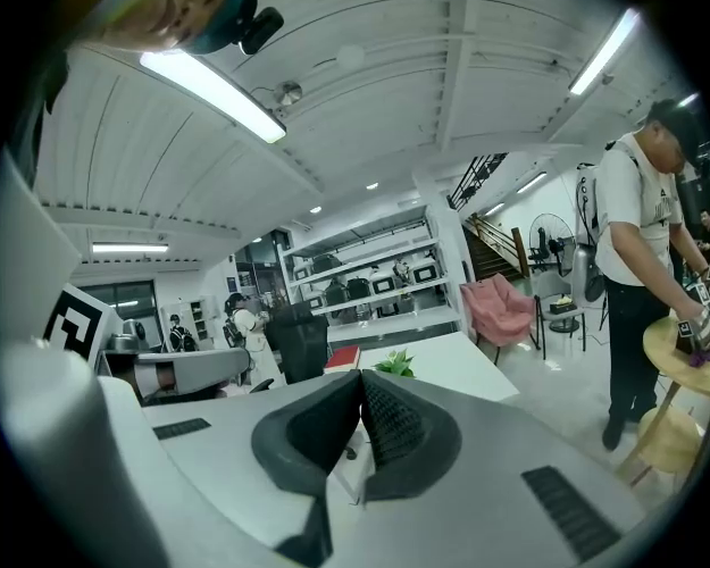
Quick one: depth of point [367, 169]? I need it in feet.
approx. 7.7 ft

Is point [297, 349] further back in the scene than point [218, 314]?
nope

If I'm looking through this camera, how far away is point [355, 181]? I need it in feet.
approx. 8.0 ft

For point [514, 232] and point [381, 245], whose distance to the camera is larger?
point [381, 245]

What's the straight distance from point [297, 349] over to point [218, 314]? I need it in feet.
approx. 12.6 ft

